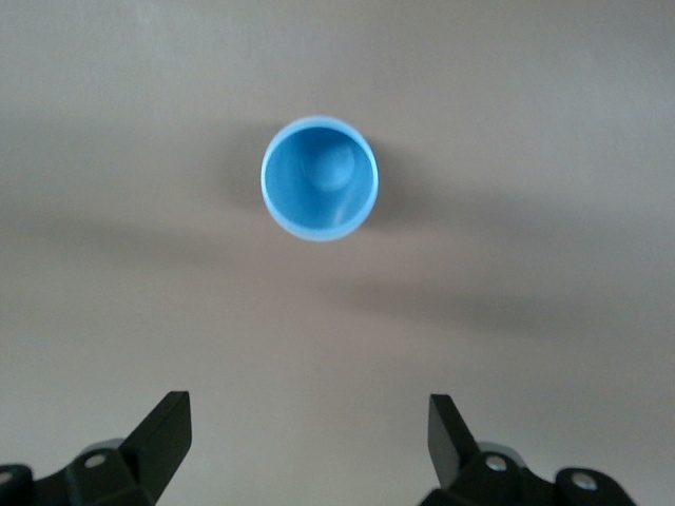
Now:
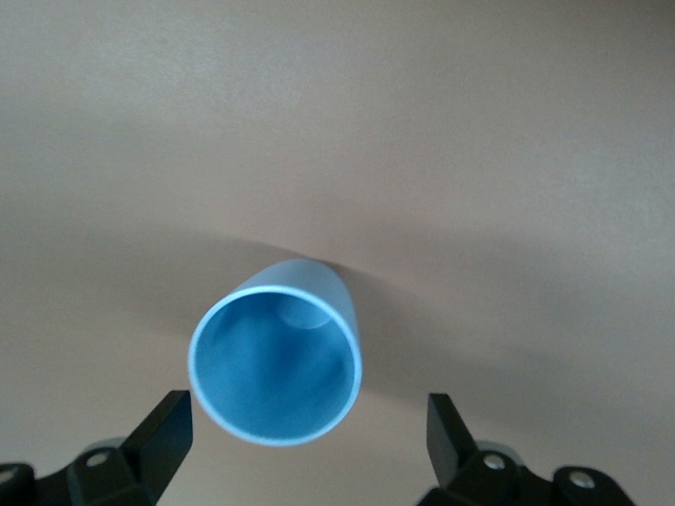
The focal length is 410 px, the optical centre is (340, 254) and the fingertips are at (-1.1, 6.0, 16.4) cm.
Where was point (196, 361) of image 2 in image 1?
[266, 185]
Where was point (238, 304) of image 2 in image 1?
[285, 146]
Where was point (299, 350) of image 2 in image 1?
[328, 199]
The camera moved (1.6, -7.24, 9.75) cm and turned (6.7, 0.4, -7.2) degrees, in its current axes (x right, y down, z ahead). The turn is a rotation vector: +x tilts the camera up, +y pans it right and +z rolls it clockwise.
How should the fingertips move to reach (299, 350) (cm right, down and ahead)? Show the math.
Match in image 1: (328, 199)
Lens distortion: small
With the camera's turn undone = (328, 199) rotated by (-6.7, -0.4, 7.2) degrees = (329, 246)
Shift in y = 246 - 350 = -104 px
Pixels from centre = 246 - 254 = -8 px
Depth = (focal length * move down - pixels from centre * move ahead) / shift = (410 * (-7.24) - (-8) * 9.75) / (-104) = (-2968.4 - (-78)) / (-104) = -2890.4 / (-104) = 27.8 cm
Right of the camera = (x - centre x) * depth / focal length = (299 - 340) * 27.8 / 410 = -2.8 cm
Down from the camera = (y - centre y) * depth / focal length = (350 - 254) * 27.8 / 410 = 6.5 cm
Offset = (right, down, depth) - fingertips = (-2.8, 6.5, 27.8) - (-1.1, 6.0, 16.4) = (-1.7, 0.5, 11.4) cm
Between the fingers? no
